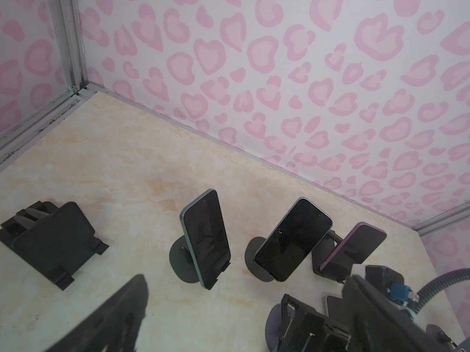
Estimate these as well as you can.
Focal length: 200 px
Sweeping across the image from its left edge, which of the black phone near [292, 237] or the pale-edged phone near [206, 237] would the gripper draw level with first? The pale-edged phone
When pixel columns are numbered from the right, which object has the smaller column index, the pale-edged phone near [206, 237] or the purple phone near [353, 243]? The purple phone
